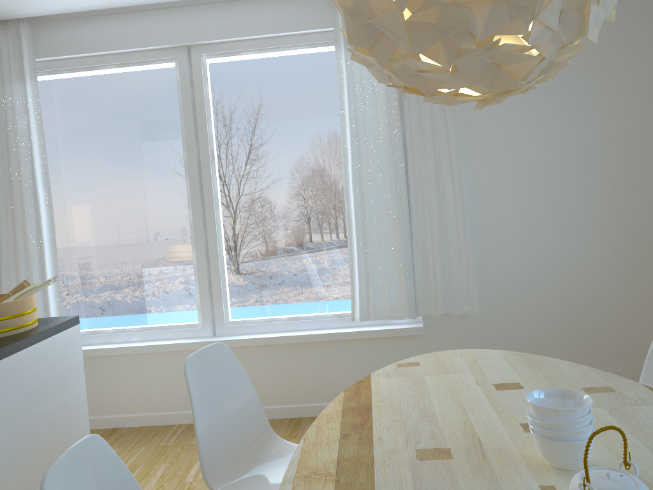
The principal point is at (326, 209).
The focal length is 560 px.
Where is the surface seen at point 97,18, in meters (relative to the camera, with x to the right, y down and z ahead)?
(-1.49, -1.24, 3.66)

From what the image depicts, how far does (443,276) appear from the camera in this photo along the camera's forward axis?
3.46 meters

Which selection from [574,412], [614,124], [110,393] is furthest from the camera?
[110,393]

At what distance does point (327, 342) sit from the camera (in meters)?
3.63

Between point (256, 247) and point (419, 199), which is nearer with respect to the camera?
point (419, 199)

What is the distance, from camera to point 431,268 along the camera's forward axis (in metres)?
3.47

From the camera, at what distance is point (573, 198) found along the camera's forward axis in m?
3.50

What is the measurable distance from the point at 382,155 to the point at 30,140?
2.26 m

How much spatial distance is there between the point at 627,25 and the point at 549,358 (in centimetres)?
234

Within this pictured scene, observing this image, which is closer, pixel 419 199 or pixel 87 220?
pixel 419 199

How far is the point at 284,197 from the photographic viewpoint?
371cm

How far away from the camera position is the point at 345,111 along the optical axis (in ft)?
11.6

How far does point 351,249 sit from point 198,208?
1.05 m

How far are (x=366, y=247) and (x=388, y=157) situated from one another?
0.58m

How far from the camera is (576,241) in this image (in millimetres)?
3502

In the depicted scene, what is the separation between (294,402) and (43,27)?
2938 mm

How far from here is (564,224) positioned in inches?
138

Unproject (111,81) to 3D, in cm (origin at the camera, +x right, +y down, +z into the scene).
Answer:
(-144, -85, 376)

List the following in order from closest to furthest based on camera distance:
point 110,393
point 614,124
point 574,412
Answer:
point 574,412, point 614,124, point 110,393

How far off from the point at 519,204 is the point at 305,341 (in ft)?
5.24

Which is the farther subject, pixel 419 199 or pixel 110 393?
pixel 110 393

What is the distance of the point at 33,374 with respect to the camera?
2.28 metres

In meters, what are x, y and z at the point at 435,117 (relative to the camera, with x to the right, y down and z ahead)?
(0.67, -0.57, 3.48)
